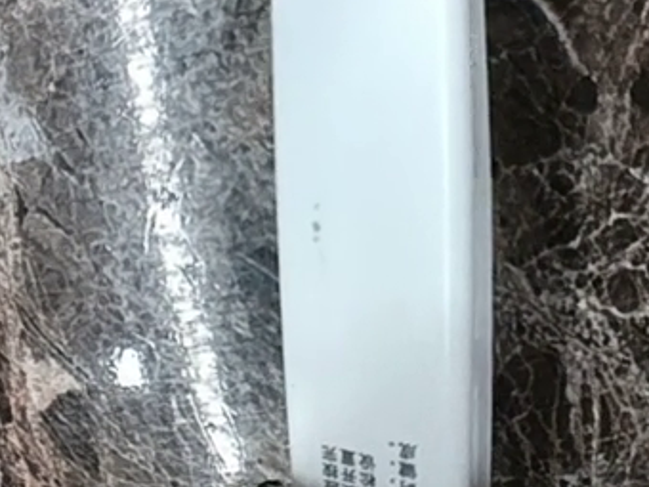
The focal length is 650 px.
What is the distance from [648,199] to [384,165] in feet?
0.175

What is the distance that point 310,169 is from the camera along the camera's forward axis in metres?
0.089

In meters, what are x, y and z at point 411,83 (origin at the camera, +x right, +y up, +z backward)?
(0.011, 0.020, -0.080)

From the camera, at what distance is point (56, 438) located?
136 millimetres

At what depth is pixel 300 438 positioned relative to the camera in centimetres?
9.8

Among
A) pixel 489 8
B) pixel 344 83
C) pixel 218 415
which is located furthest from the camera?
pixel 218 415

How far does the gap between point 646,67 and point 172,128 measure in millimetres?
87

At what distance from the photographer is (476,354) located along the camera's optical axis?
88 mm

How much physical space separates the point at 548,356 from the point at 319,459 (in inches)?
1.81

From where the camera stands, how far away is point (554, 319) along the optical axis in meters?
0.112

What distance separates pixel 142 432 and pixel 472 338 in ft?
0.256

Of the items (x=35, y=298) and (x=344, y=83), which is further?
(x=35, y=298)

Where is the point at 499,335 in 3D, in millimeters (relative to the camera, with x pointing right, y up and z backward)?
(31, -17, -114)

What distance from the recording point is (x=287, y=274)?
0.307 ft

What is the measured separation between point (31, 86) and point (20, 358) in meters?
0.058

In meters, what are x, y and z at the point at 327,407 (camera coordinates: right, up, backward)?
(0.000, -0.024, -0.094)

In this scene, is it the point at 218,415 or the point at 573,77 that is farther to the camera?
the point at 218,415

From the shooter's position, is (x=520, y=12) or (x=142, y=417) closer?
(x=520, y=12)

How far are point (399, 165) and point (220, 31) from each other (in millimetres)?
51

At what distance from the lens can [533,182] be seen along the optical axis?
10.8 centimetres

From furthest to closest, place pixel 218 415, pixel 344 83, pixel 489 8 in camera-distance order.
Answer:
pixel 218 415 → pixel 489 8 → pixel 344 83

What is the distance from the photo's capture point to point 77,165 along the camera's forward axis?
0.406 feet

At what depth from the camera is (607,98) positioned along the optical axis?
0.340 feet
